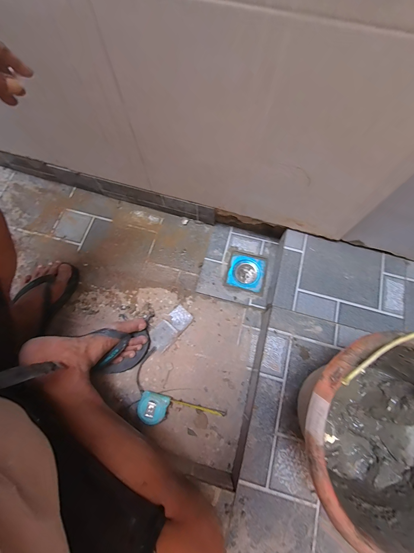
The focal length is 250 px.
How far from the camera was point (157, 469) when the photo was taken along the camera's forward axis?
410 millimetres

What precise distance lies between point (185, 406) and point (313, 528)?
32.2 centimetres

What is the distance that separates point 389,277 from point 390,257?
0.06 meters

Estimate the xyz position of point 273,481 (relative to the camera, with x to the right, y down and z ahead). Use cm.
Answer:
(13.0, 39.7, 47.8)

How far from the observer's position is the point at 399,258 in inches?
24.52

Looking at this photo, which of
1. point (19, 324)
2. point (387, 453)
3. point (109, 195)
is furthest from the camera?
point (109, 195)

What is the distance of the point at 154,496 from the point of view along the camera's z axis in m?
0.38

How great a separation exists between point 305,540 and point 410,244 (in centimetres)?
65.6

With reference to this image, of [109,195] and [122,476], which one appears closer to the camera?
[122,476]

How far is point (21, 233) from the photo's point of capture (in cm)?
72.1

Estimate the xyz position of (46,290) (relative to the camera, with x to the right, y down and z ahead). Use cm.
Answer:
(-39.8, 3.4, 61.2)

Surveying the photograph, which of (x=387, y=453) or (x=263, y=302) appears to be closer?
(x=387, y=453)

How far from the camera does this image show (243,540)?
450 millimetres

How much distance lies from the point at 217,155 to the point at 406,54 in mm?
312

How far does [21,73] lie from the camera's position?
0.34 m

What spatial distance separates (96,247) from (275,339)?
54.8 centimetres

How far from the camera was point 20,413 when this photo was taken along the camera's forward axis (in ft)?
1.07

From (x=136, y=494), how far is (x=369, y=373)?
0.46 metres

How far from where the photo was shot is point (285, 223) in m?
0.63

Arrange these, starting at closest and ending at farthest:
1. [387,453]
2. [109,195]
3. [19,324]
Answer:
1. [387,453]
2. [19,324]
3. [109,195]

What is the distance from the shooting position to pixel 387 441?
1.450 ft

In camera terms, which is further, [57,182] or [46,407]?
[57,182]

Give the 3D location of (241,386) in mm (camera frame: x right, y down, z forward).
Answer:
(85, 268, 603)
